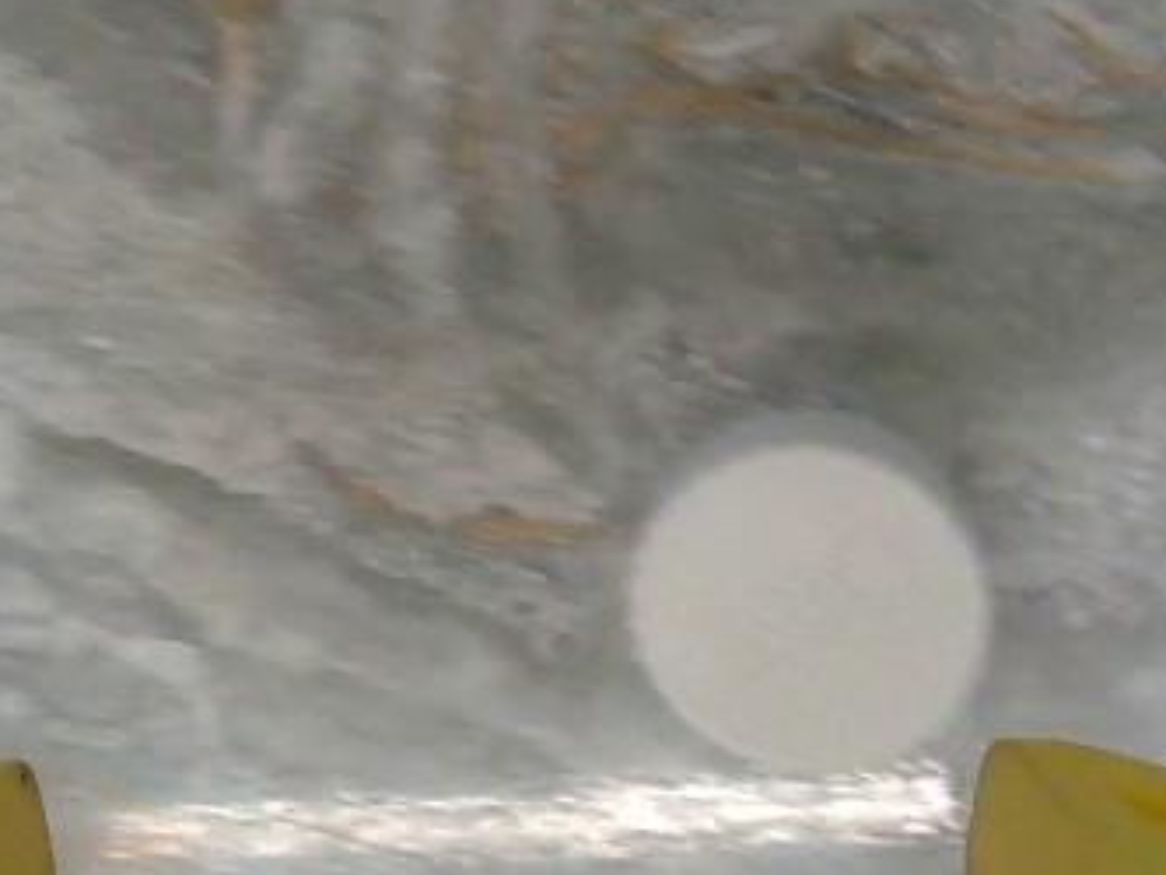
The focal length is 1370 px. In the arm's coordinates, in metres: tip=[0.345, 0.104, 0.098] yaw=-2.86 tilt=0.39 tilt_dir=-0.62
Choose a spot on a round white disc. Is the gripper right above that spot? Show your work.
Round white disc: pixel (807, 600)
Spot straight below the gripper: (651, 516)
Offset right in the image ≈ 0.018 m
Offset up in the image ≈ -0.008 m
Image right, in the arm's axes = (cos(yaw), sin(yaw)) = (cos(-2.86), sin(-2.86)) = (-0.961, -0.278)
Image up, in the arm's axes = (-sin(yaw), cos(yaw)) = (0.278, -0.961)
Move = offset right × image right + offset up × image up = 0.018 × (-0.961, -0.278) + (-0.008) × (0.278, -0.961) = (-0.020, 0.003) m
Target = tip + move = (0.345, 0.104) + (-0.020, 0.003) = (0.325, 0.107) m
Distance to move = √((-0.020)² + 0.003²) = 0.02022 m
Lined up (within 0.02 m)? 0.02022 ≥ 0.02, so no
